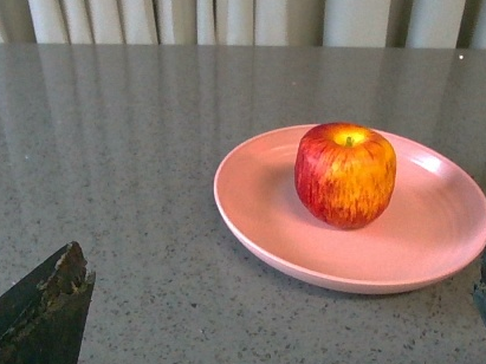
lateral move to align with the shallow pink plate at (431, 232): Right by 13.2 cm.
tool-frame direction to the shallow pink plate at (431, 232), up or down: Down.
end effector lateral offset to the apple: Right by 6.4 cm.
